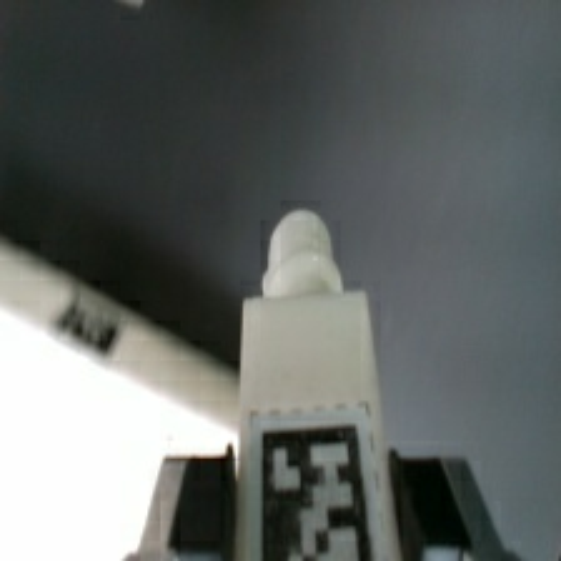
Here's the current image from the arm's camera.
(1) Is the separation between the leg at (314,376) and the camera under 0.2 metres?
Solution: Yes
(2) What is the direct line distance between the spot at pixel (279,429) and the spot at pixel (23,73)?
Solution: 0.15 metres
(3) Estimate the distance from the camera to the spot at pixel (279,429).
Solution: 0.08 metres
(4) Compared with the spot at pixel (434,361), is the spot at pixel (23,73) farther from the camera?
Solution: No
